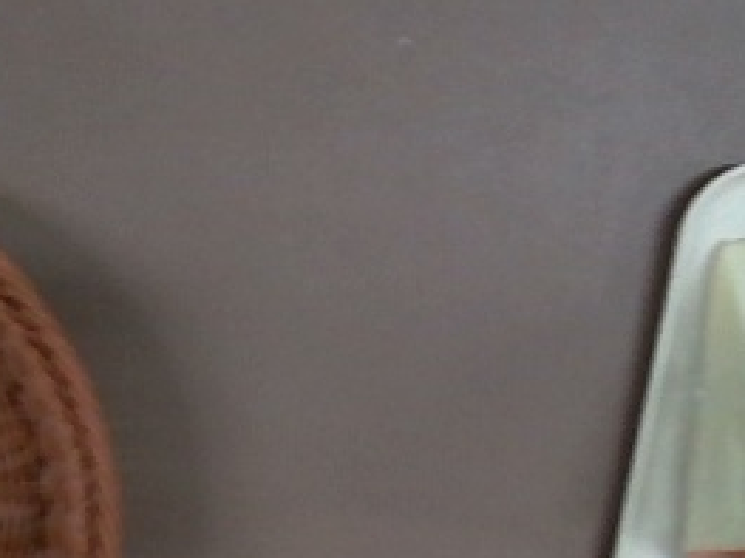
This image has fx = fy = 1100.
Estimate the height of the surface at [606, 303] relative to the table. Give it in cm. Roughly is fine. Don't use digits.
zero centimetres
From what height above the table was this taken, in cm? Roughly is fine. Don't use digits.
forty-seven centimetres
